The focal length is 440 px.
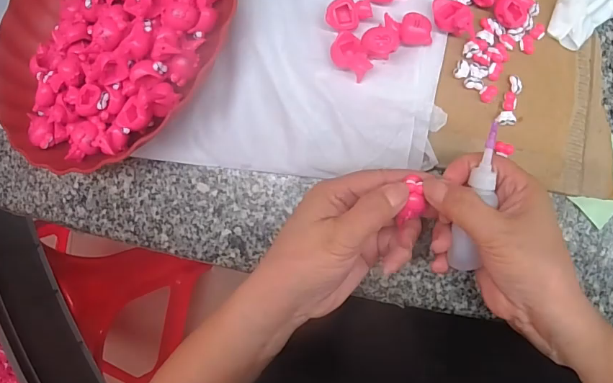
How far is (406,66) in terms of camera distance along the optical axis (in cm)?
30.2

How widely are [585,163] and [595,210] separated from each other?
0.126 feet

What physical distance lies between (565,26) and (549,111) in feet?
0.237

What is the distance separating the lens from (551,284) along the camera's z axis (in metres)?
0.216

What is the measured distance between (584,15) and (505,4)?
69mm

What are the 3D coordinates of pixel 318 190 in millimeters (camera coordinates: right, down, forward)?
(7, -1, 274)

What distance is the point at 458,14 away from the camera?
274 millimetres

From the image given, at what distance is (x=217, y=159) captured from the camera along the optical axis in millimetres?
338

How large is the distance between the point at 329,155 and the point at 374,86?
5.9cm

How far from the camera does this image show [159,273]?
3.002 ft

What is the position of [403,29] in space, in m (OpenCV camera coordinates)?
(0.063, -0.114, 0.288)

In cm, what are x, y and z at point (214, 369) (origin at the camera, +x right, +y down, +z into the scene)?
(-6.7, 12.0, 28.4)

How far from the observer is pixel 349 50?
306 mm

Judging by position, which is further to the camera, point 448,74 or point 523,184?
point 448,74

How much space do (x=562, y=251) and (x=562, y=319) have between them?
41 mm

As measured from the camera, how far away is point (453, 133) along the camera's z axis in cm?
30.3

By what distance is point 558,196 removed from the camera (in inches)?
11.69

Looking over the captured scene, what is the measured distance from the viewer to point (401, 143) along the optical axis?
298 mm

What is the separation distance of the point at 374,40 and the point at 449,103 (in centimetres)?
7.2
